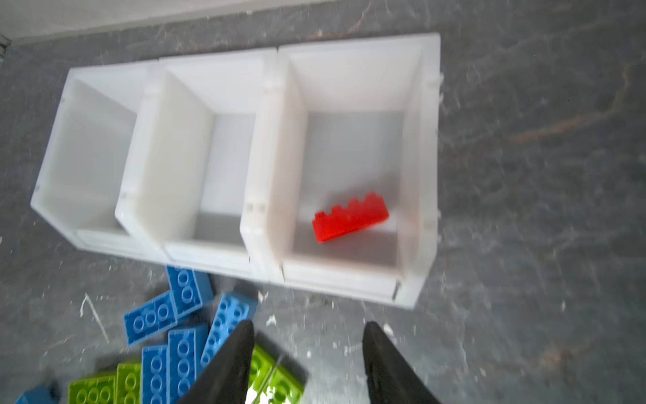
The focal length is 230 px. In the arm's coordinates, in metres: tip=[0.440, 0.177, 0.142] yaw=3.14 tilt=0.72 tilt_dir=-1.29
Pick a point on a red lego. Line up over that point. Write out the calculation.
Red lego: pixel (349, 216)
Where the gripper would land: (334, 293)
Gap right in the picture ~ 0.015 m
Gap up in the picture ~ 0.059 m
Picture right, in the arm's axes = (cos(yaw), sin(yaw)) = (cos(3.14), sin(3.14)) = (-1.000, 0.002)
Picture up, in the arm's axes = (-sin(yaw), cos(yaw)) = (-0.002, -1.000)
Move = gap right * picture right + gap up * picture up = 0.015 * (-1.000, 0.002) + 0.059 * (-0.002, -1.000) = (-0.015, -0.059) m
Target = tip + move = (0.440, 0.177) + (-0.015, -0.059) = (0.425, 0.118) m
Distance to move = sqrt((-0.015)**2 + (-0.059)**2) = 0.061 m
Lined up before moving (within 0.02 m)? 0.061 >= 0.02, so no
